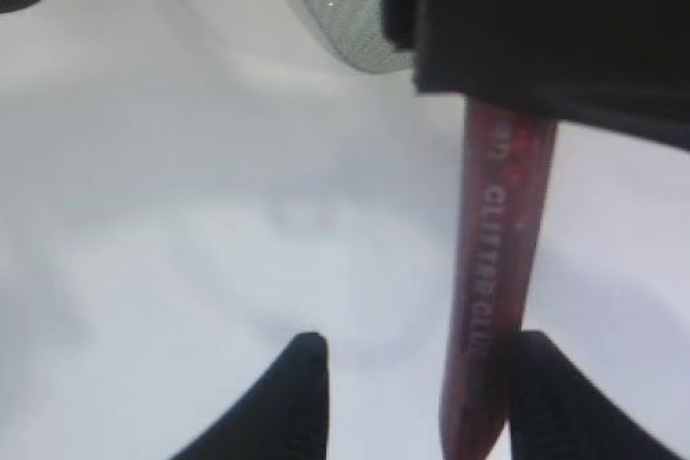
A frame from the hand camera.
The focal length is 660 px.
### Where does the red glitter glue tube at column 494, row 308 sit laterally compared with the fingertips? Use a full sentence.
The horizontal offset in the image from the tool tip to the red glitter glue tube at column 494, row 308 is 13 millimeters right.

